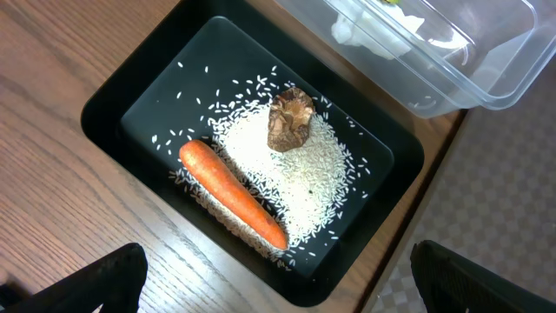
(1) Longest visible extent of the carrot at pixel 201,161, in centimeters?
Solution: 13.5 centimeters end to end.
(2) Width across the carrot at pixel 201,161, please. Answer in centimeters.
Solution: Close to 2.4 centimeters.
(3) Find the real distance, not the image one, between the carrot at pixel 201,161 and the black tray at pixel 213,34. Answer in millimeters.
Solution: About 140 millimeters.
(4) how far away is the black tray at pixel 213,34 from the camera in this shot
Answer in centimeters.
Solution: Roughly 29.6 centimeters.
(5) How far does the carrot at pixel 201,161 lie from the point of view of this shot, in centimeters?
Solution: It's 25.2 centimeters away.
